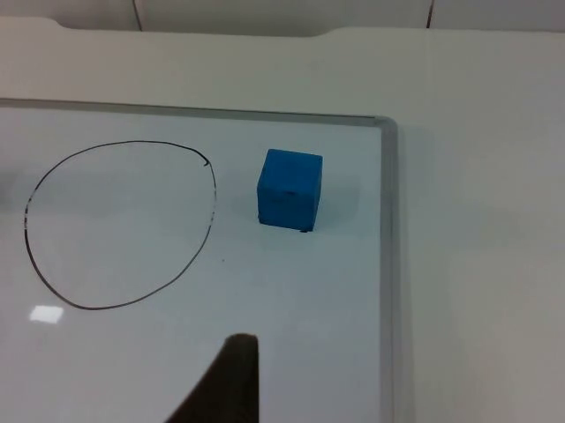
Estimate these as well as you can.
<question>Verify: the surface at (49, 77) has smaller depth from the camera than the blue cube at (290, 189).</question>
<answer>Nope</answer>
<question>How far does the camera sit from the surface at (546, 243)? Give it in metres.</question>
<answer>0.471</answer>
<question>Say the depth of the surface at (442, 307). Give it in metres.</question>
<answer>0.428</answer>
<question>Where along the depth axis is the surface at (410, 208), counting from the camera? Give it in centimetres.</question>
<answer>50.2</answer>
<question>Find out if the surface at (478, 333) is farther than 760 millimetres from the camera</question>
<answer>Nope</answer>
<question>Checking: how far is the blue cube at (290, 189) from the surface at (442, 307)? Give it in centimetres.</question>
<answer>15.5</answer>
